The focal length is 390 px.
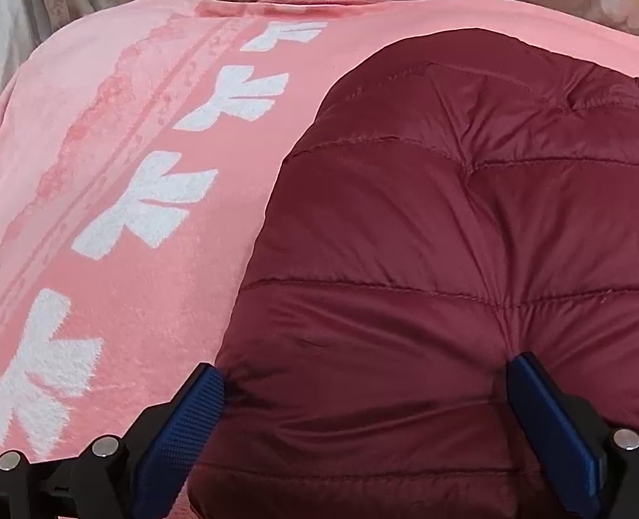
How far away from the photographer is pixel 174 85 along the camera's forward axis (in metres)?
0.379

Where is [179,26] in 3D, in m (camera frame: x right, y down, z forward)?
(-0.194, -0.303, 0.429)

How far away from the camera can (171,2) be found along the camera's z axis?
46.3 cm

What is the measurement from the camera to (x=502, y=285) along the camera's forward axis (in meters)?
0.109

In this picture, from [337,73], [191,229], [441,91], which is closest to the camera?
[441,91]

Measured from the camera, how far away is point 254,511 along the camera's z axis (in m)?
0.092

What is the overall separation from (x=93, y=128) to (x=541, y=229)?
16.04 inches

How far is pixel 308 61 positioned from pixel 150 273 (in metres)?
0.273

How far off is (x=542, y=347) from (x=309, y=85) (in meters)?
0.320

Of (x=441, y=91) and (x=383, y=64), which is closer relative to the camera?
(x=441, y=91)

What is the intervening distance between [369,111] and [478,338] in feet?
0.345

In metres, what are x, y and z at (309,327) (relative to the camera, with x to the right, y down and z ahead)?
(-0.003, 0.019, 0.111)

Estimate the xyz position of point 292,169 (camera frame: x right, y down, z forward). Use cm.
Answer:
(-1.1, -3.6, 15.5)

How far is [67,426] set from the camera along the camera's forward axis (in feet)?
0.527

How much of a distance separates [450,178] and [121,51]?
44.8cm

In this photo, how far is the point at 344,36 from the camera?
0.394 m

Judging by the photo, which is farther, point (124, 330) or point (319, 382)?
point (124, 330)

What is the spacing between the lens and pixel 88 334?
19.9cm

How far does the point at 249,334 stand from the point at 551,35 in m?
0.442

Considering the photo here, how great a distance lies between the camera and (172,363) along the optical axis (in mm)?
181

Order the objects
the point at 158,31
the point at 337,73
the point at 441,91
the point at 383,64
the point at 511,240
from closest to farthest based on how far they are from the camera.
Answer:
the point at 511,240
the point at 441,91
the point at 383,64
the point at 337,73
the point at 158,31

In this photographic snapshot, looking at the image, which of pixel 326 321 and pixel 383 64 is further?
pixel 383 64

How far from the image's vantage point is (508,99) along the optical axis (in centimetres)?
14.9
